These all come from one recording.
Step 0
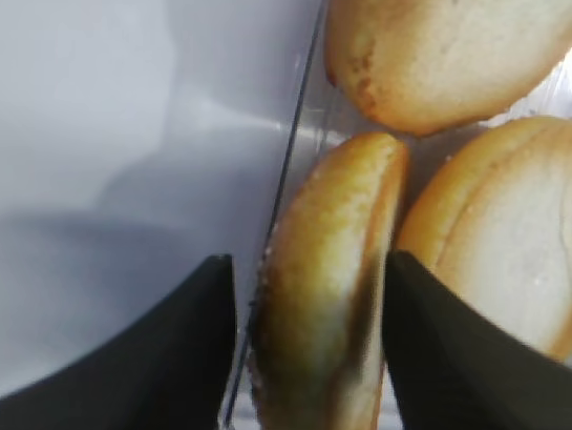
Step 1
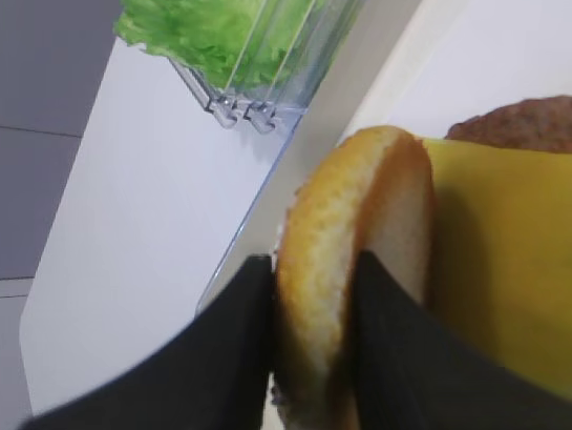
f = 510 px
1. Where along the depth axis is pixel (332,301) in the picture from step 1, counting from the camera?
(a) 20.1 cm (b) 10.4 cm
b
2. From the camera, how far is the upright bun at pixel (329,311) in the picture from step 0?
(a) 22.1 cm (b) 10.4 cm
b
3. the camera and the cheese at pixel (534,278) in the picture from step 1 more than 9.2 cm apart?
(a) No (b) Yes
b
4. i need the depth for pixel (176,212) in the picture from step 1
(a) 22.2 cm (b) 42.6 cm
b
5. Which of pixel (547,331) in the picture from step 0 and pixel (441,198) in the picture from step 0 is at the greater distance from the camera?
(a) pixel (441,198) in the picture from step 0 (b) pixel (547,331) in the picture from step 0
b
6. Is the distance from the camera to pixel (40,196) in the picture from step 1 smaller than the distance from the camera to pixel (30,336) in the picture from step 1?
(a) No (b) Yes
a
